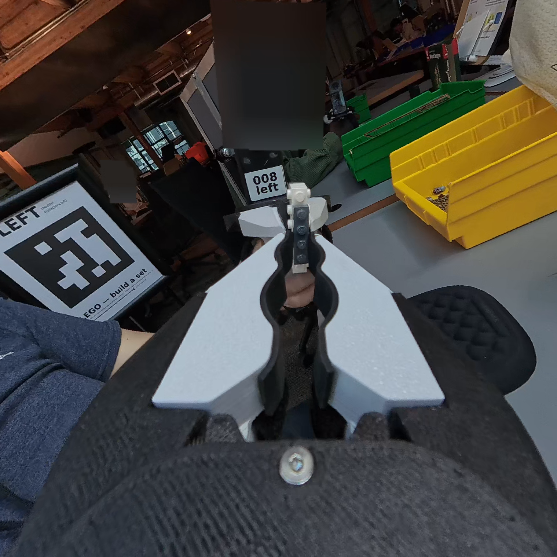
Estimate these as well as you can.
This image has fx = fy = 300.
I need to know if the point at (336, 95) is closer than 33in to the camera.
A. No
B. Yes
A
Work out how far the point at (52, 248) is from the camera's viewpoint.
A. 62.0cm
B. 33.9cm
A
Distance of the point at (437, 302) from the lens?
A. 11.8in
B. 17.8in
A
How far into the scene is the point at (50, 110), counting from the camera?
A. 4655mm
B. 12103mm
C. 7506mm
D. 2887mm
A
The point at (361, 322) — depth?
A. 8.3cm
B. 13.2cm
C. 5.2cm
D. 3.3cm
A
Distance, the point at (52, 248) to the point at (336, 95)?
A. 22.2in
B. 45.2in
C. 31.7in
B
